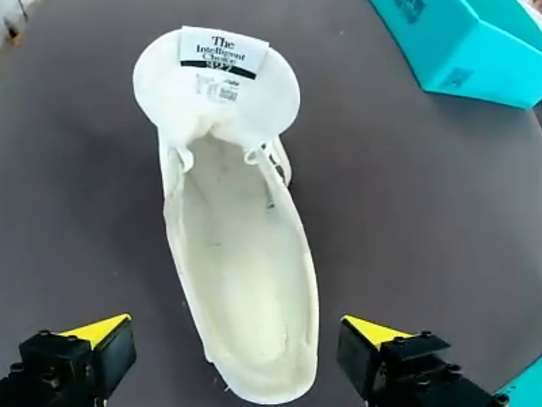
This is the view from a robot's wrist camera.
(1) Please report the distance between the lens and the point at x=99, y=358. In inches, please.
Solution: 2.7 in.
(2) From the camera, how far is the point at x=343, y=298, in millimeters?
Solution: 243 mm.
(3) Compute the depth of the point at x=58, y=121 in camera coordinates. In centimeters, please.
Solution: 26.9 cm.
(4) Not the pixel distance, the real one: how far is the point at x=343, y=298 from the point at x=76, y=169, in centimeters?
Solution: 30.2 cm.
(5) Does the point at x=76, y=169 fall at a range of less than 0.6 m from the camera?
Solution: Yes.
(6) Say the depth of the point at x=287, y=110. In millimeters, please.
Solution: 127 mm.
